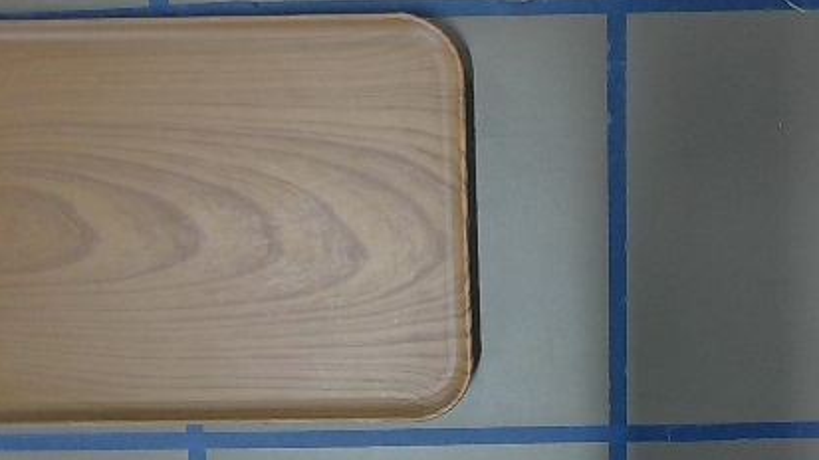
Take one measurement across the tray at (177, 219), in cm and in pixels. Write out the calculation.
Real size ≈ 22.3 cm
Edges: (185, 21), (191, 419)
Size in pixels = √((191 − 185)² + (419 − 21)²) = 398 px
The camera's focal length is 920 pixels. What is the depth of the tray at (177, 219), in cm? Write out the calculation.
Distance = focal length × real size ÷ size in pixels = 920 × 22.3 ÷ 398 = 51.5 cm
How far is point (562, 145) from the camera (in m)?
0.500
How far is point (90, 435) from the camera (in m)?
0.528
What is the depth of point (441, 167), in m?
0.501
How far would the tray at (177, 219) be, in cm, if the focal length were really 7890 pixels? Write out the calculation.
Distance = focal length × real size ÷ size in pixels = 7890 × 22.3 ÷ 398 = 442.1 cm
